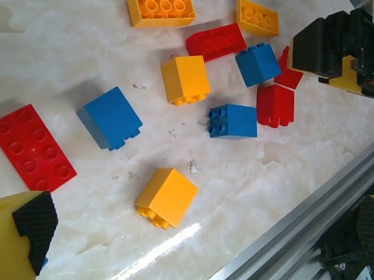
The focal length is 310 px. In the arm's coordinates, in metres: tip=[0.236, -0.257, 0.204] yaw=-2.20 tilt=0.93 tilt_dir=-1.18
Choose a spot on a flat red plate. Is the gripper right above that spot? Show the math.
Flat red plate: pixel (31, 146)
Spot straight below the gripper: (67, 196)
Gap right in the picture ≈ -0.032 m
Gap up in the picture ≈ 0.035 m
Picture right, in the arm's axes = (cos(yaw), sin(yaw)) = (cos(-2.20), sin(-2.20)) = (-0.589, -0.808)
Picture up, in the arm's axes = (-sin(yaw), cos(yaw)) = (0.808, -0.589)
Move = gap right × picture right + gap up × picture up = -0.032 × (-0.589, -0.808) + 0.035 × (0.808, -0.589) = (0.047, 0.005) m
Goal = tip + move = (0.236, -0.257) + (0.047, 0.005) = (0.283, -0.252) m
Length of the move = √(0.047² + 0.005²) = 0.047 m
Lined up (within 0.02 m)? 0.047 ≥ 0.02, so no
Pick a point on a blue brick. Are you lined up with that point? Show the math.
Blue brick: pixel (111, 117)
Spot straight below the gripper: (67, 196)
Gap right in the picture ≈ 0.019 m
Gap up in the picture ≈ 0.061 m
Picture right, in the arm's axes = (cos(yaw), sin(yaw)) = (cos(-2.20), sin(-2.20)) = (-0.589, -0.808)
Picture up, in the arm's axes = (-sin(yaw), cos(yaw)) = (0.808, -0.589)
Move = gap right × picture right + gap up × picture up = 0.019 × (-0.589, -0.808) + 0.061 × (0.808, -0.589) = (0.038, -0.051) m
Goal = tip + move = (0.236, -0.257) + (0.038, -0.051) = (0.274, -0.308) m
Length of the move = √(0.038² + (-0.051)²) = 0.064 m
Lined up (within 0.02 m)? 0.064 ≥ 0.02, so no
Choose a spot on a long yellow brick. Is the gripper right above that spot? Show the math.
Long yellow brick: pixel (162, 7)
Spot straight below the gripper: (67, 196)
Gap right in the picture ≈ 0.065 m
Gap up in the picture ≈ 0.184 m
Picture right, in the arm's axes = (cos(yaw), sin(yaw)) = (cos(-2.20), sin(-2.20)) = (-0.589, -0.808)
Picture up, in the arm's axes = (-sin(yaw), cos(yaw)) = (0.808, -0.589)
Move = gap right × picture right + gap up × picture up = 0.065 × (-0.589, -0.808) + 0.184 × (0.808, -0.589) = (0.110, -0.161) m
Goal = tip + move = (0.236, -0.257) + (0.110, -0.161) = (0.346, -0.418) m
Length of the move = √(0.110² + (-0.161)²) = 0.195 m
Lined up (within 0.02 m)? 0.195 ≥ 0.02, so no
